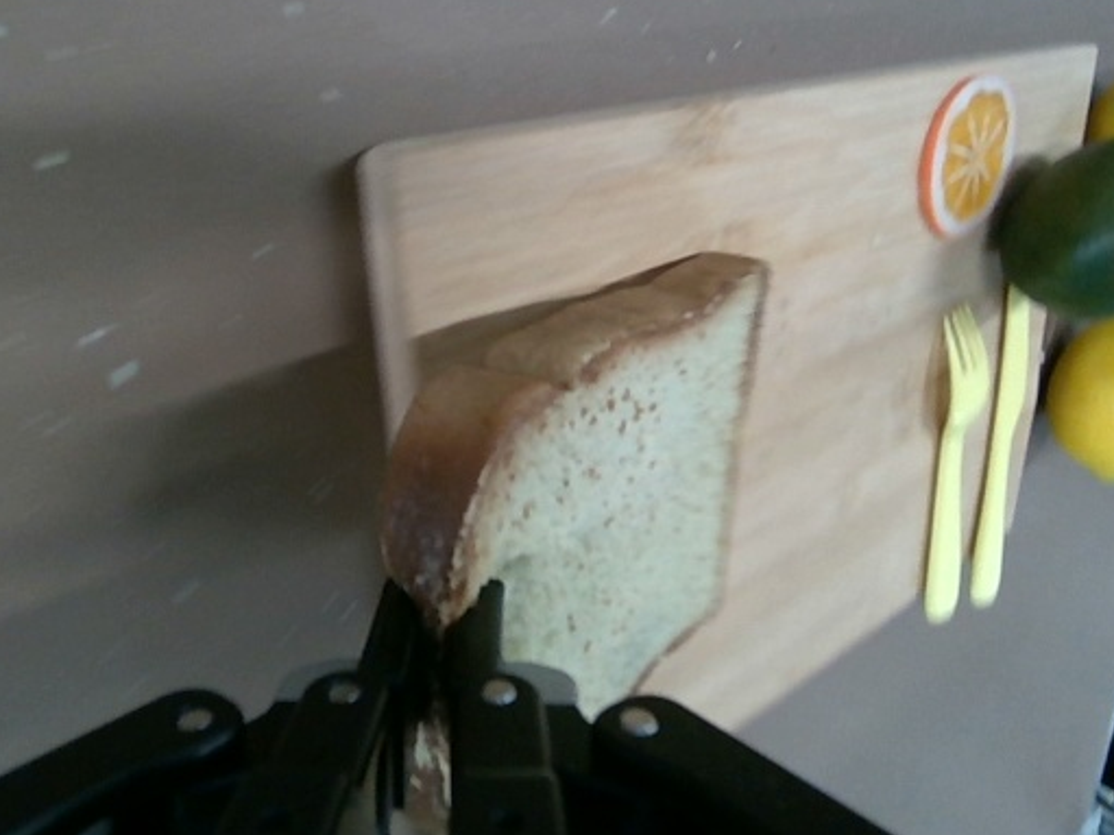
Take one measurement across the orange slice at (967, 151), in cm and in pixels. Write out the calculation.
Actual size ~ 5.9 cm
Edge pixels: (940, 236), (993, 75)
Size in the image = sqrt((993 - 940)**2 + (236 - 75)**2) = 169 px
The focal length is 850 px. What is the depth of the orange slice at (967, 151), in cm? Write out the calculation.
Depth = focal length * actual size / size in the image = 850 * 5.9 / 169 = 29.7 cm
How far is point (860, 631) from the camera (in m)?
0.362
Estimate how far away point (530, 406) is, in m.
0.187
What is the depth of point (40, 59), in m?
0.153
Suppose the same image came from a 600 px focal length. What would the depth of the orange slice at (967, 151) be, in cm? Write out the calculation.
Depth = focal length * actual size / size in the image = 600 * 5.9 / 169 = 20.9 cm
